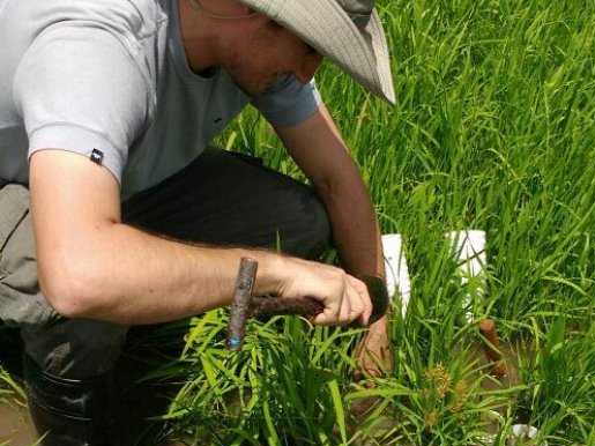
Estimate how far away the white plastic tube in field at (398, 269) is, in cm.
244.3
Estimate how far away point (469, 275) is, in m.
2.51
